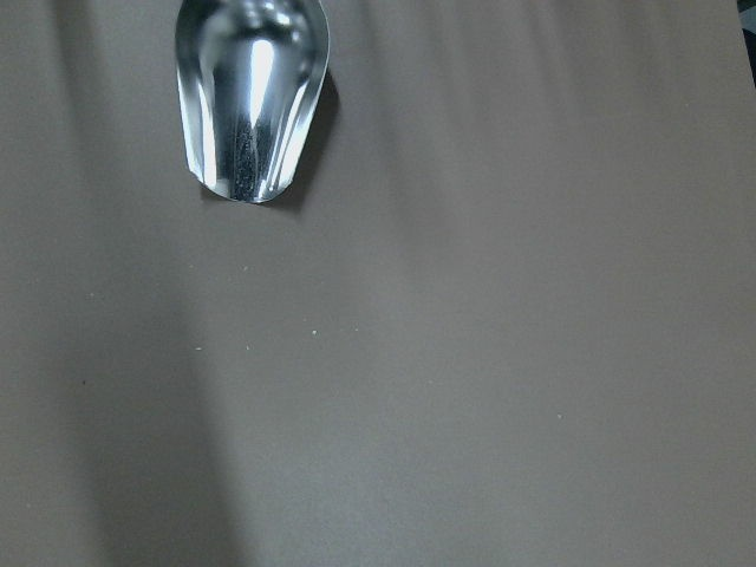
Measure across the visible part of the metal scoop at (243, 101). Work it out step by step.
Actual span ≈ 8.8 cm
Endpoints: (181, 101), (317, 101)
Span in the image = 317 - 181 = 136 px
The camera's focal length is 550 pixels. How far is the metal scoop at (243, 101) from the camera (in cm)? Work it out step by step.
Distance = focal length · actual span / span in the image = 550 · 8.8 / 136 = 35.6 cm
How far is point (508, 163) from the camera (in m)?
0.403
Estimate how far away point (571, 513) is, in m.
0.396
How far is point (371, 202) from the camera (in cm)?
39.0
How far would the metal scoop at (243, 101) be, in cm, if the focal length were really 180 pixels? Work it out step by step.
Distance = focal length · actual span / span in the image = 180 · 8.8 / 136 = 11.6 cm
